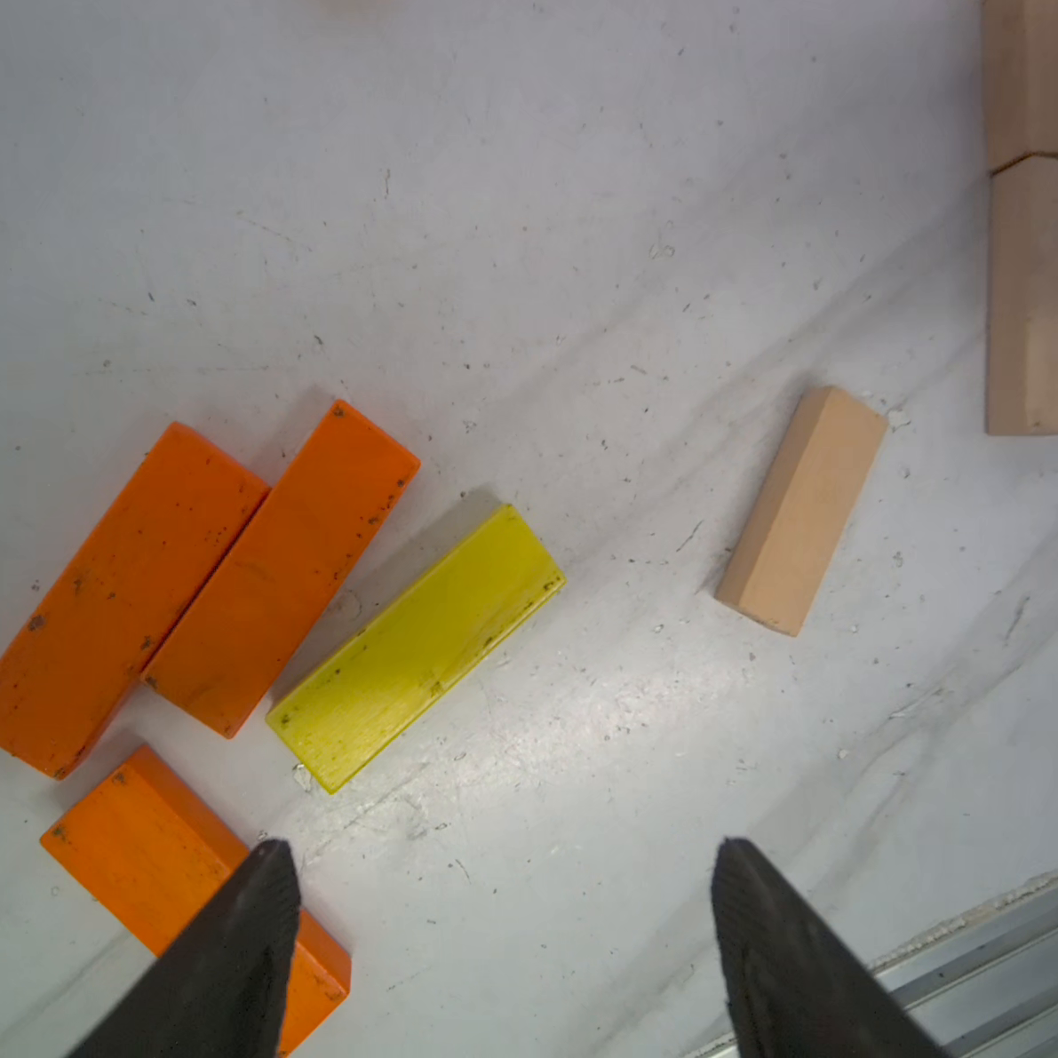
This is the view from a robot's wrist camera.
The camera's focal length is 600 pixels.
What's the actual width across the yellow block at <471, 600>, in centimetres? Round it. Tell me briefly.
Answer: Best guess: 3 cm.
check: width of the wood block at <814, 482> < 6.1 cm? Yes or no?
Answer: Yes.
Estimate how far from the lens the wood block at <814, 482> is. Use centimetres. Round it. Tell me briefly.
Answer: It's about 19 cm away.
What would a ruler say the wood block at <814, 482> is, lengthwise, in centimetres? Round it. Tell me briefly.
Answer: Maybe 7 cm.
